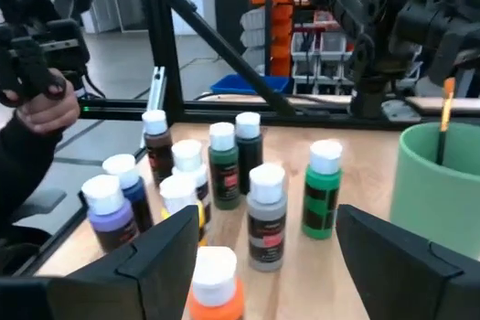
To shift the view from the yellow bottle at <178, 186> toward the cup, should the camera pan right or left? Right.
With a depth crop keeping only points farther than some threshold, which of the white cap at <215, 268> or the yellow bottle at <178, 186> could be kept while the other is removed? The yellow bottle.
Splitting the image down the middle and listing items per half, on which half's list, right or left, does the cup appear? Right.
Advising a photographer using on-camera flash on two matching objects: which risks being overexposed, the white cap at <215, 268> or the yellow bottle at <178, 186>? The white cap.
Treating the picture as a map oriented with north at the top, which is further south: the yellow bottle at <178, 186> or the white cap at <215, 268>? The white cap.
